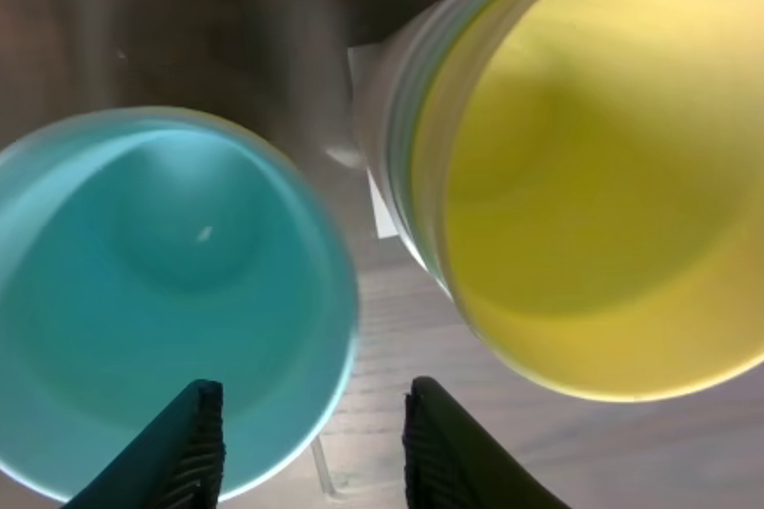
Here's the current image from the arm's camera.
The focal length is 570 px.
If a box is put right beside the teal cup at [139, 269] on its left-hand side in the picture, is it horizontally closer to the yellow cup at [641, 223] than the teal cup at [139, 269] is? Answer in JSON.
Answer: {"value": "no"}
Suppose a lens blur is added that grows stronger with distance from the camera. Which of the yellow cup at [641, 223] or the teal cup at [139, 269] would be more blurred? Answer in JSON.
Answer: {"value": "the teal cup"}
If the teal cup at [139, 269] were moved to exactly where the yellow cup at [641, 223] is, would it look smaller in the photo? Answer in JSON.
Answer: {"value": "no"}
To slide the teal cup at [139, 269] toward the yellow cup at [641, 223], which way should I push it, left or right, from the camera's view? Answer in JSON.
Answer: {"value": "right"}
